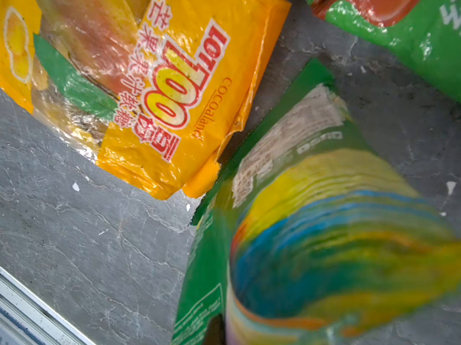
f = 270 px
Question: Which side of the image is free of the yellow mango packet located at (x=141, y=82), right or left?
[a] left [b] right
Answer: b

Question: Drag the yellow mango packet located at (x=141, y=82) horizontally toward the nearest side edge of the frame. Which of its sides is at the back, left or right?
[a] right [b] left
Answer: a

